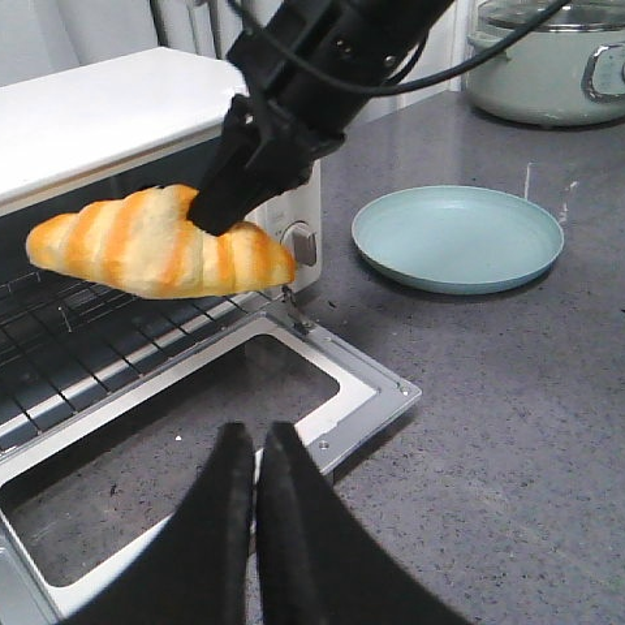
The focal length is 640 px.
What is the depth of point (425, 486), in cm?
41.2
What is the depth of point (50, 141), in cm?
40.8
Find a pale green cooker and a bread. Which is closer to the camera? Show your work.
Pale green cooker: pixel (563, 59), depth ≈ 82.7 cm
Bread: pixel (159, 242), depth ≈ 36.6 cm
Depths: 36.6 < 82.7
Closer to the camera: bread
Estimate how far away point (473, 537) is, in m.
0.38
